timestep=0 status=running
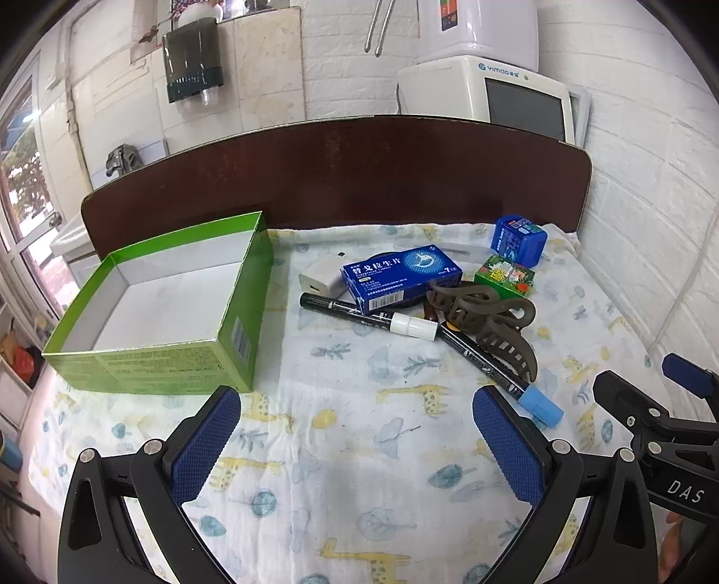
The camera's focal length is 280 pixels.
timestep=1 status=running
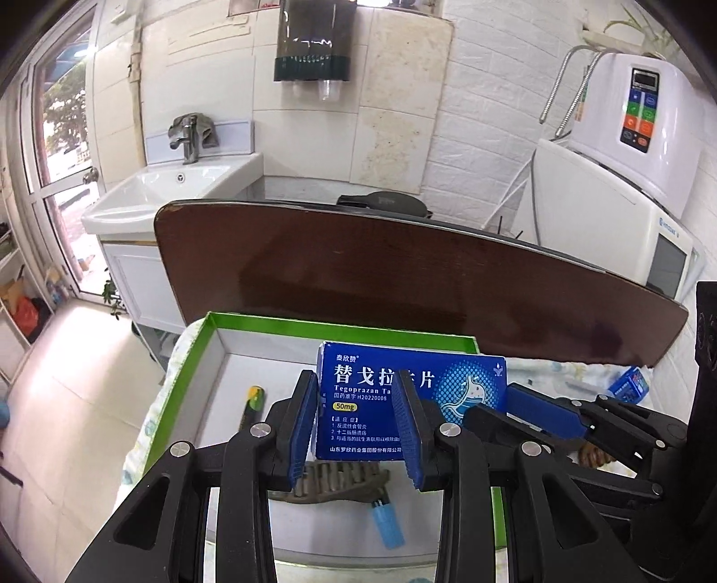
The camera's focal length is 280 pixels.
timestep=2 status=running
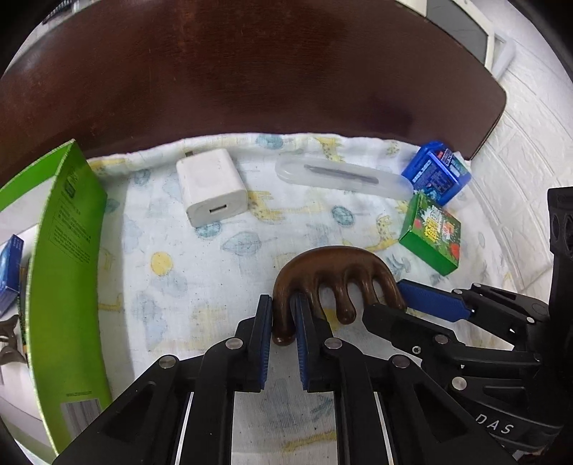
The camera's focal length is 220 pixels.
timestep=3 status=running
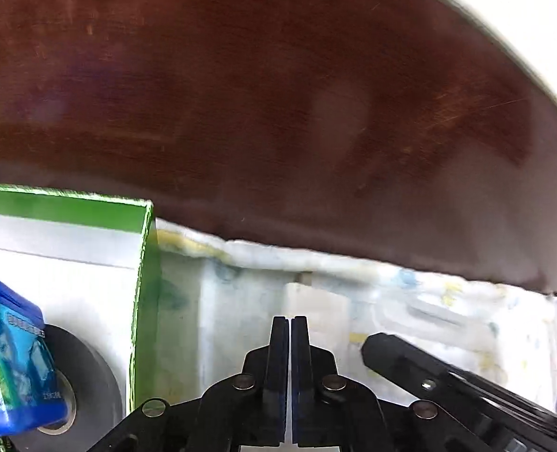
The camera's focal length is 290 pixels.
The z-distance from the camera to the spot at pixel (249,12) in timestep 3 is 7.0 centimetres.
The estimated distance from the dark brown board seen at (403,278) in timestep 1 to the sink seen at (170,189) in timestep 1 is 69.3 centimetres.
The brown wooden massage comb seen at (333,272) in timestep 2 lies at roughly 13.1 centimetres from the camera.
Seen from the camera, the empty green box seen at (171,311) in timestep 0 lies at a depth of 28.6 centimetres.
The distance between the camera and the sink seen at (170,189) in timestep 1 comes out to 56.8 centimetres.
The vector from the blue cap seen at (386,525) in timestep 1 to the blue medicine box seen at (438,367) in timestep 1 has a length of 15.1 centimetres.
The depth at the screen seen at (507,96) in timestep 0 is 26.9 centimetres.
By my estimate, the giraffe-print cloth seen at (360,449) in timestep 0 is 17.2 centimetres from the camera.
